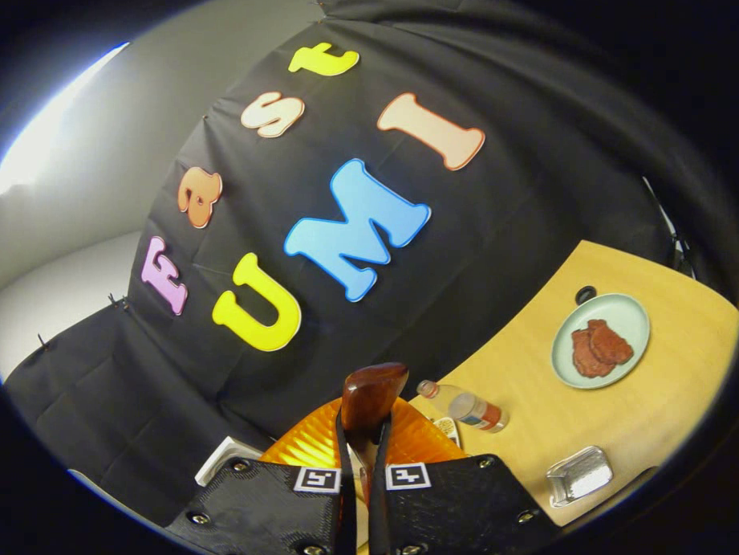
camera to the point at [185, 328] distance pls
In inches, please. About 31.6 inches.
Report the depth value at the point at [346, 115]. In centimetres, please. 64.5 centimetres.
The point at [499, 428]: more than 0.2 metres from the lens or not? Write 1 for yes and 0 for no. 1
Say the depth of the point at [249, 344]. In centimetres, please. Somewhere near 82.6 centimetres.
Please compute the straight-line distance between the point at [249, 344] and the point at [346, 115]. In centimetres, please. Approximately 92.8 centimetres.
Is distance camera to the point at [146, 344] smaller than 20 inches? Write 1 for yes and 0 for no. 0
